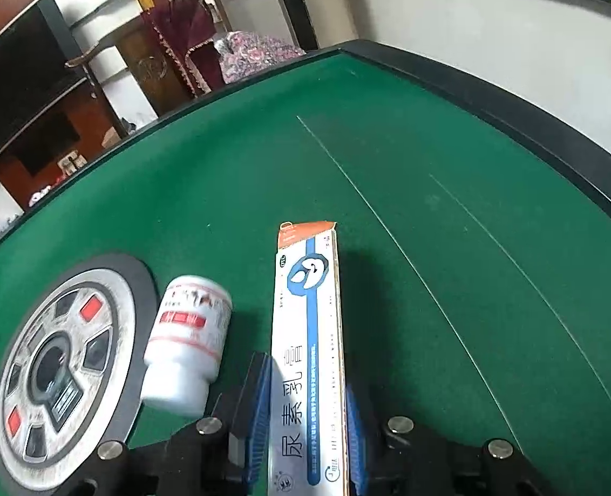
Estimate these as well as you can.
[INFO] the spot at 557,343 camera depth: 4.3 inches
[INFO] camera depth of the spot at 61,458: 5.2 inches
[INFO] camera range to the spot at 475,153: 8.2 inches
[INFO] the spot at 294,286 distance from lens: 5.1 inches
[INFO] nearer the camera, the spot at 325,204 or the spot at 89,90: The spot at 325,204
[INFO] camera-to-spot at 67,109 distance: 63.1 inches
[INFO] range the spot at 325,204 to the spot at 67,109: 88.7 inches
